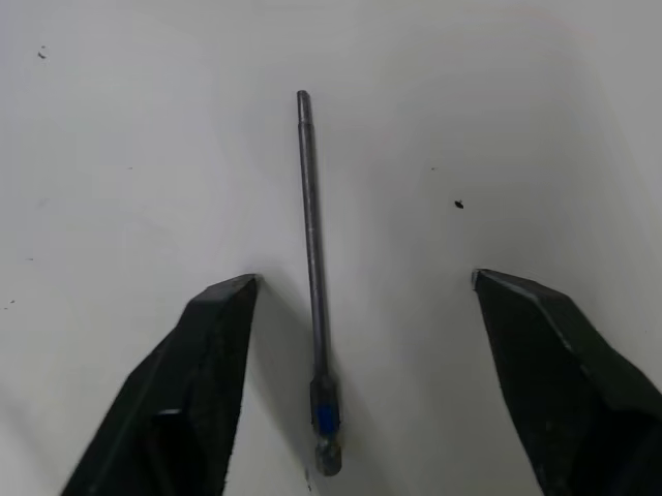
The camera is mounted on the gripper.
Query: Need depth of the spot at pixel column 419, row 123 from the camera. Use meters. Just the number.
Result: 0.103
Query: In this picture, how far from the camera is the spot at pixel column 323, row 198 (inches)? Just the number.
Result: 4.1
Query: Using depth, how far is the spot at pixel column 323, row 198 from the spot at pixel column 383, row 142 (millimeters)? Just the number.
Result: 21
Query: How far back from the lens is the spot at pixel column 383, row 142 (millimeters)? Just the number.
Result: 103
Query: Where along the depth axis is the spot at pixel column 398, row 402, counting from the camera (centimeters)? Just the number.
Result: 10.6
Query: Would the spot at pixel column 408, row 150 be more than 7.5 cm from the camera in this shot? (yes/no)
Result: Yes
